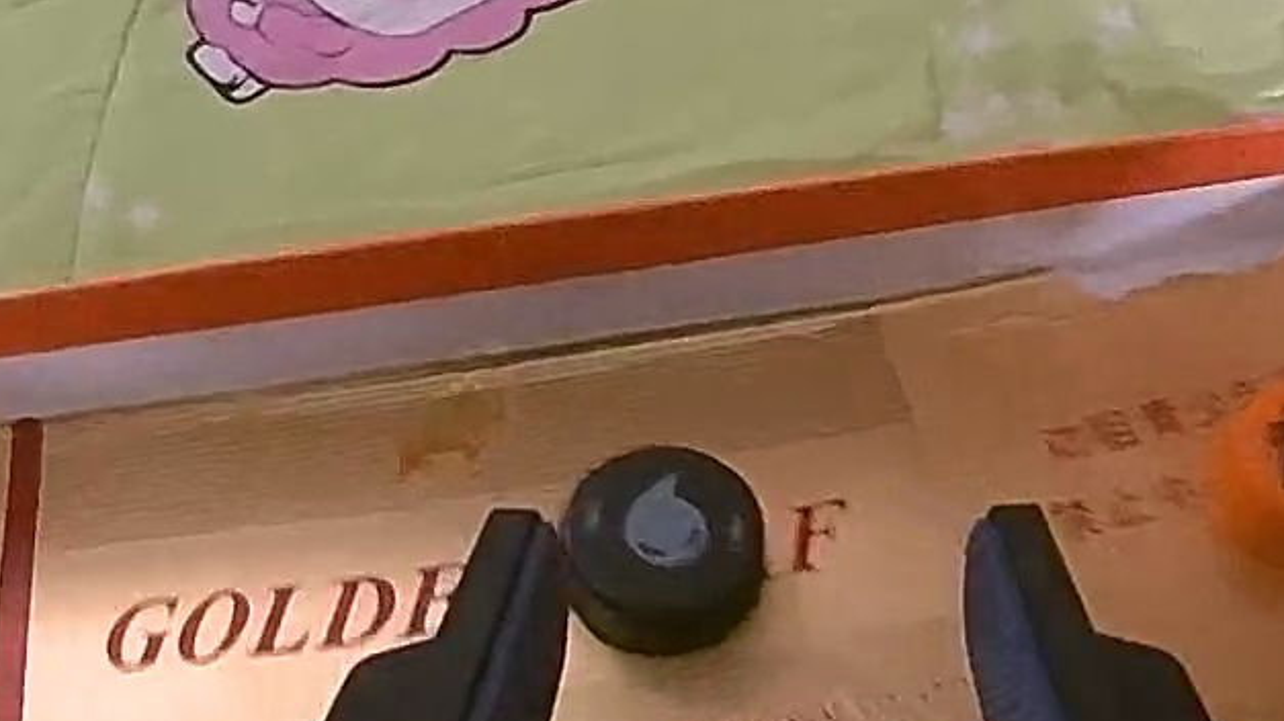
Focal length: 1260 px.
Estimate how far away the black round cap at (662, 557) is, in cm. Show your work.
Real span ≈ 3.0 cm
Endpoints: (662, 447), (662, 652)
Span in the image = 652 - 447 = 205 px
Distance from the camera = focal length · real span / span in the image = 1260 · 3.0 / 205 = 18.4 cm
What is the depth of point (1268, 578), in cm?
18.5
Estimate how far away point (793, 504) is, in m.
0.190
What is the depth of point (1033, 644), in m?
0.097
